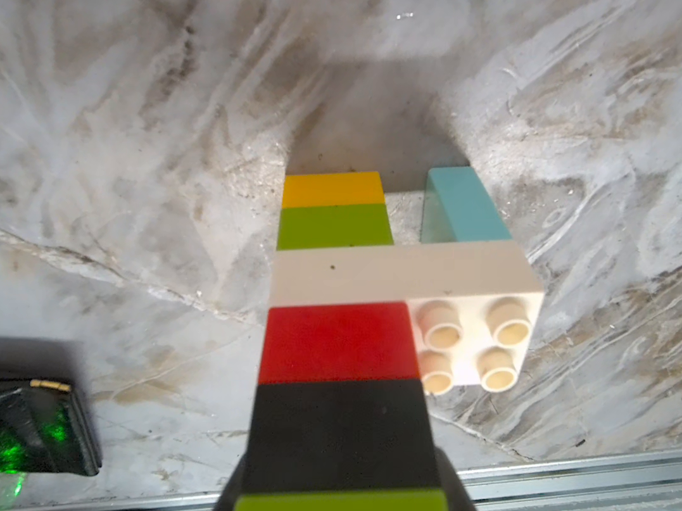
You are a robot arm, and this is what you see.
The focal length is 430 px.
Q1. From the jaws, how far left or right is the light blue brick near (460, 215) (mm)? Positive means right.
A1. 34

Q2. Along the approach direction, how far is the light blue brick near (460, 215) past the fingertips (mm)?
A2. 52

